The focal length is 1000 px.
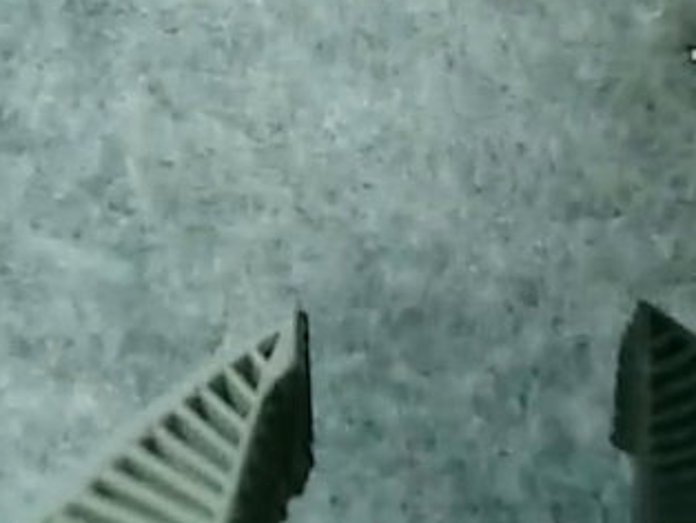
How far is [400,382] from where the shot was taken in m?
0.147

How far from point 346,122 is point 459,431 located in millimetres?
48

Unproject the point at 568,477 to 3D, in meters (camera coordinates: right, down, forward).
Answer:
(0.032, 0.031, 0.146)

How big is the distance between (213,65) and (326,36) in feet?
0.057

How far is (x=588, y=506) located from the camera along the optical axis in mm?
146

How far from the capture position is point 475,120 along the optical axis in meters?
0.149

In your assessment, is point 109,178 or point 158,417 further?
point 109,178

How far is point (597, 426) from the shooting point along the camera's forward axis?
0.147m

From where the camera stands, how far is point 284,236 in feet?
0.486

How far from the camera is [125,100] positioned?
14.9 cm

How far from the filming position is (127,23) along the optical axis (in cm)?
15.0

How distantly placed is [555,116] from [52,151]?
0.246ft

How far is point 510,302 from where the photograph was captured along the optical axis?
148 mm

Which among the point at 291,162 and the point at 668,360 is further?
the point at 291,162

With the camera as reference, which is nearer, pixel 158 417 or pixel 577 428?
pixel 158 417

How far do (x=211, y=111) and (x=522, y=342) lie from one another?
2.25 inches

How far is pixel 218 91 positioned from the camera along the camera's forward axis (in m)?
0.149

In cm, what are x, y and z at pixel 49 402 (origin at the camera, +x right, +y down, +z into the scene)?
(-4.2, 2.0, 14.7)

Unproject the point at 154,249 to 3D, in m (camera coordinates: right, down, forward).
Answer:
(-0.028, -0.002, 0.148)

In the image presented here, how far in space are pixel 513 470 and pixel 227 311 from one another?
0.047 metres
